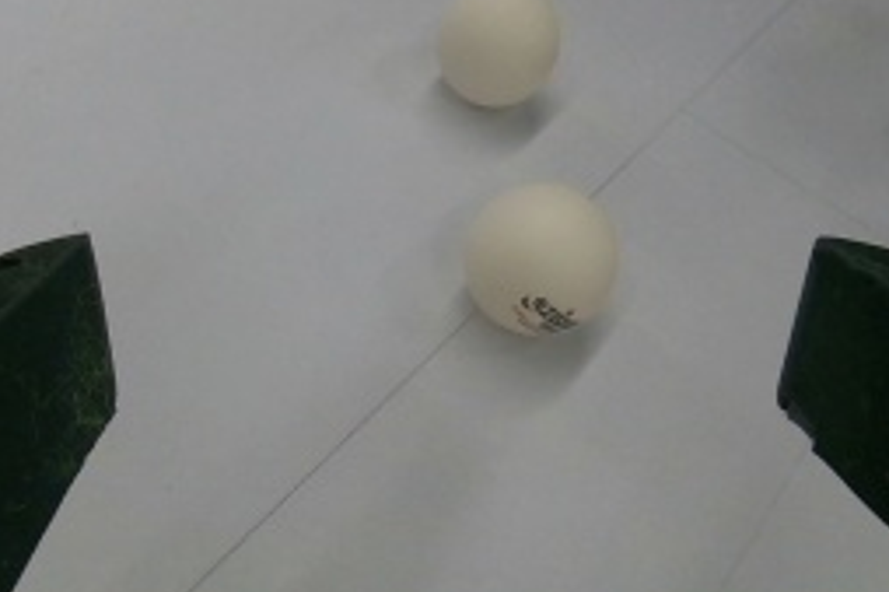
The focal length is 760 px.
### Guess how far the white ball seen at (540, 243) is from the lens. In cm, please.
It's about 18.4 centimeters away.

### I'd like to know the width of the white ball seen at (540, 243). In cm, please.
3.8 centimeters wide.

